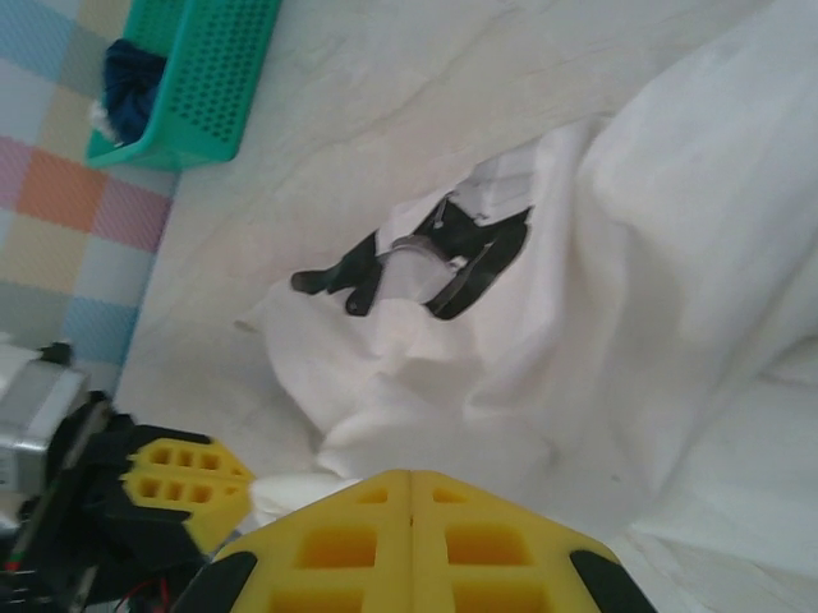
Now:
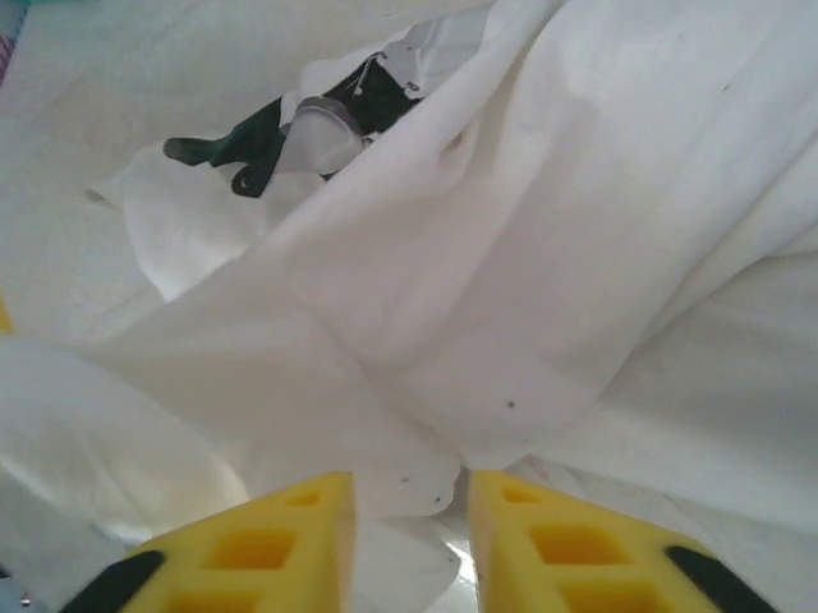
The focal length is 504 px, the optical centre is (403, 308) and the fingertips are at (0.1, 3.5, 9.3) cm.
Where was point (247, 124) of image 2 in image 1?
[351, 254]
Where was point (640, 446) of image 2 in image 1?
[725, 515]
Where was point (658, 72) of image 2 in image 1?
[683, 187]
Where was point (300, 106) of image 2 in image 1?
[395, 244]
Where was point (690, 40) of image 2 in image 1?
[705, 157]
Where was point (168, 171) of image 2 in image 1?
[295, 301]
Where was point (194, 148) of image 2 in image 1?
[313, 279]
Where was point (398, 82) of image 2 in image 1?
[469, 214]
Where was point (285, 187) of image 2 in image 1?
[388, 309]
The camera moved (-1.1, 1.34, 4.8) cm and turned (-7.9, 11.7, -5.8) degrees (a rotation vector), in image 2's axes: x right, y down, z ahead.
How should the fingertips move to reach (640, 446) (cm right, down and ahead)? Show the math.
Match in image 1: (725, 515)
Lens distortion: small
With the camera's turn undone = (725, 515) rotated by (7.9, -11.7, 5.8) degrees = (569, 445)
Shift in x = 569 − 640 = -71 px
Pixels from centre = 569 − 403 = 166 px
Depth = (focal length × move right − pixels from centre × move ahead) / shift = (504 × (-1.1) − 166 × 4.8) / (-71) = (-554.4 − 796.8) / (-71) = -1351.2 / (-71) = 19.0 cm
Right of the camera ≈ 9.1 cm
Down from the camera ≈ 5.3 cm
Offset = (right, down, depth) − fingertips = (9.1, 5.3, 19.0) − (0.1, 3.5, 9.3) = (9.0, 1.8, 9.7) cm
Between the fingers? no
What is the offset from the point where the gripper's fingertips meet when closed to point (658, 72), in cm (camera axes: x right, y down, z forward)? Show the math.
Match in image 1: (683, 187)
Lens distortion: small
With the camera's turn undone = (683, 187) rotated by (7.9, -11.7, 5.8) degrees = (581, 148)
Shift in x = 581 − 658 = -77 px
Pixels from centre = 581 − 403 = 178 px
Depth = (focal length × move right − pixels from centre × move ahead) / shift = (504 × (-1.1) − 178 × 4.8) / (-77) = (-554.4 − 854.4) / (-77) = -1408.8 / (-77) = 18.3 cm
Right of the camera ≈ 9.4 cm
Down from the camera ≈ -8.7 cm
Offset = (right, down, depth) − fingertips = (9.4, -8.7, 18.3) − (0.1, 3.5, 9.3) = (9.3, -12.2, 9.0) cm
Between the fingers? no
